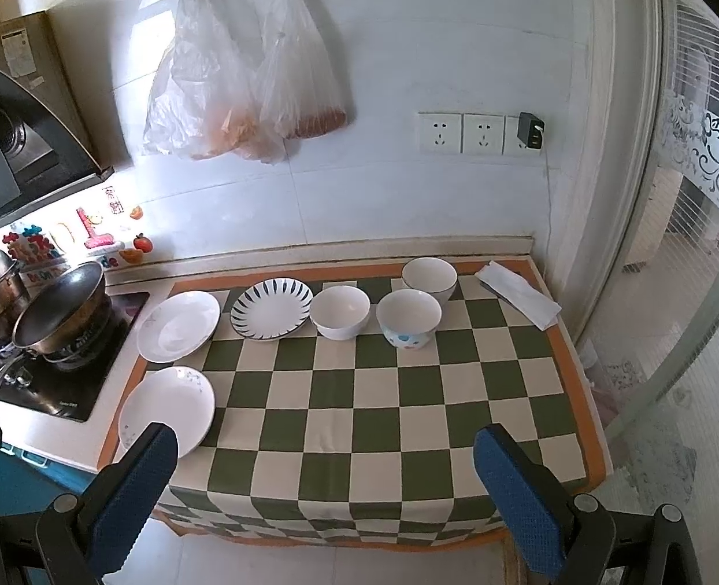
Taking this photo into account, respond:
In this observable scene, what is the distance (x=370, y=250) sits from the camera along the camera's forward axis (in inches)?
33.22

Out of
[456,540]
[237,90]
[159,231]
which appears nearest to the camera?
[237,90]

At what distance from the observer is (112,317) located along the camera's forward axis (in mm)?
773

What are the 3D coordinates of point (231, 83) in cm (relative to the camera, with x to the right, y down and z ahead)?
(-19.6, -34.5, 48.2)

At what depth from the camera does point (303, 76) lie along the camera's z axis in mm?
511

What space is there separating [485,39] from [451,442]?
0.702 meters

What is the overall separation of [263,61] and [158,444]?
549 mm

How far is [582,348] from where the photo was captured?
0.728 metres

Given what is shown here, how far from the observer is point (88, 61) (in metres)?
0.475

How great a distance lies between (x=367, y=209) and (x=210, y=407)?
51.8 cm

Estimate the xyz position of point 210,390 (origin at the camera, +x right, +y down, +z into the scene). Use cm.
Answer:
(-25.9, 16.9, 57.0)

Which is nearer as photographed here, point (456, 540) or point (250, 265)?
point (456, 540)

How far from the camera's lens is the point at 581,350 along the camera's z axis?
0.733 m

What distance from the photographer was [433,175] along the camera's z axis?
0.717m

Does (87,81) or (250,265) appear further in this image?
(250,265)

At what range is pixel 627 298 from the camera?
0.565m

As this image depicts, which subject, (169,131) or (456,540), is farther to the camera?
(456,540)

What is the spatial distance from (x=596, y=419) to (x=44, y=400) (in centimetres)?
118.2

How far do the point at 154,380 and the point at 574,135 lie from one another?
3.236 ft

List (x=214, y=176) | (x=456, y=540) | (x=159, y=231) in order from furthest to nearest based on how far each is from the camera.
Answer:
(x=159, y=231)
(x=214, y=176)
(x=456, y=540)

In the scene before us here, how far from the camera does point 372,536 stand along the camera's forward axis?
58.1 centimetres

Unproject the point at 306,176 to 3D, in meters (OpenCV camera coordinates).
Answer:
(-0.107, -0.245, 0.724)

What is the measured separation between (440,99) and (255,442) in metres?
0.695
